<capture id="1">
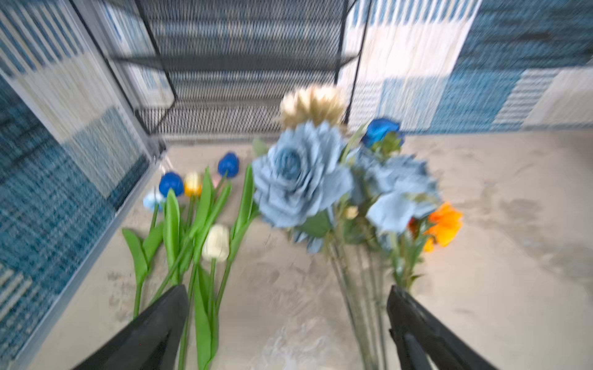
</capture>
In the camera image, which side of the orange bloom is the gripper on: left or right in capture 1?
left
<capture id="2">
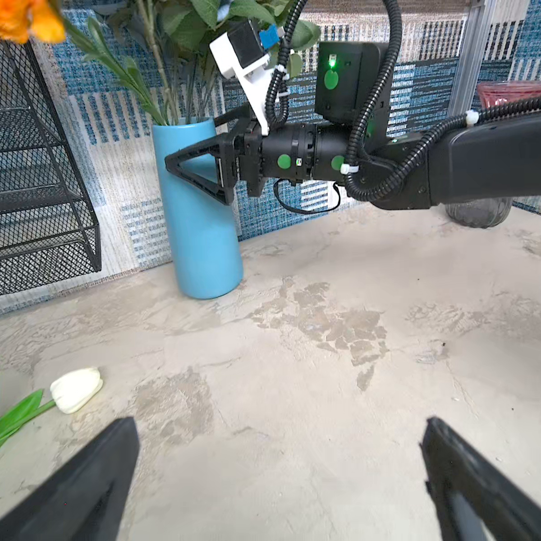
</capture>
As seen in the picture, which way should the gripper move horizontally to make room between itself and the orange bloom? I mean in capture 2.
right
